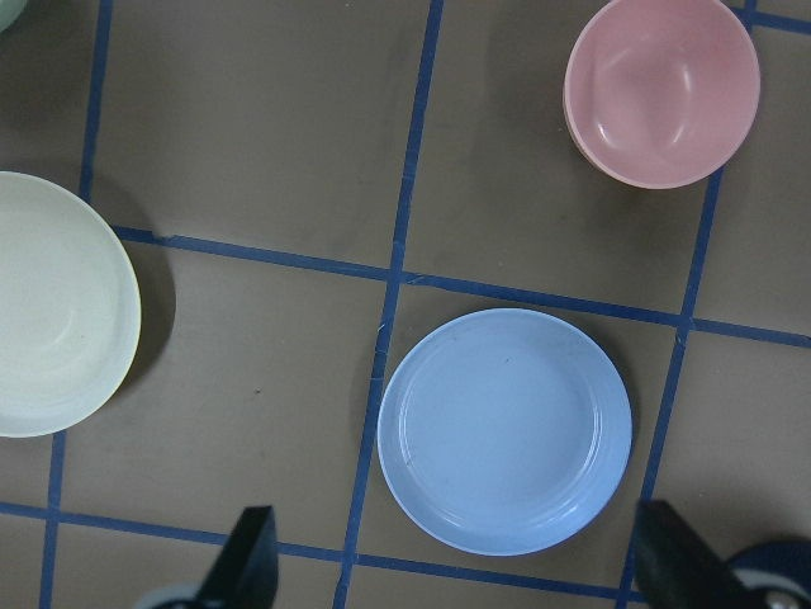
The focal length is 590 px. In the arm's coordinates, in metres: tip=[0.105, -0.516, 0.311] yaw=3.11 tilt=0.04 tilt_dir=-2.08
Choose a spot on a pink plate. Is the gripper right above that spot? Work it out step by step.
Pink plate: pixel (663, 75)
Where the gripper would land: (418, 355)
Offset right in the picture ~ 0.190 m
Offset up in the picture ~ 0.212 m
Picture right, in the arm's axes = (cos(yaw), sin(yaw)) = (cos(3.11), sin(3.11)) = (-1.000, 0.032)
Picture up, in the arm's axes = (-sin(yaw), cos(yaw)) = (-0.032, -1.000)
Move = offset right * picture right + offset up * picture up = 0.190 * (-1.000, 0.032) + 0.212 * (-0.032, -1.000) = (-0.197, -0.206) m
Goal = tip + move = (0.105, -0.516) + (-0.197, -0.206) = (-0.092, -0.722) m
Length of the move = sqrt((-0.197)**2 + (-0.206)**2) = 0.285 m
Lined up (within 0.02 m)? 0.285 >= 0.02, so no
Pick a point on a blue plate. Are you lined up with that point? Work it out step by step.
Blue plate: pixel (504, 421)
Where the gripper would land: (418, 355)
Offset right in the picture ~ 0.071 m
Offset up in the picture ~ -0.058 m
Picture right, in the arm's axes = (cos(yaw), sin(yaw)) = (cos(3.11), sin(3.11)) = (-1.000, 0.032)
Picture up, in the arm's axes = (-sin(yaw), cos(yaw)) = (-0.032, -1.000)
Move = offset right * picture right + offset up * picture up = 0.071 * (-1.000, 0.032) + (-0.058) * (-0.032, -1.000) = (-0.069, 0.060) m
Goal = tip + move = (0.105, -0.516) + (-0.069, 0.060) = (0.036, -0.456) m
Length of the move = sqrt((-0.069)**2 + 0.060**2) = 0.091 m
Lined up (within 0.02 m)? 0.091 >= 0.02, so no
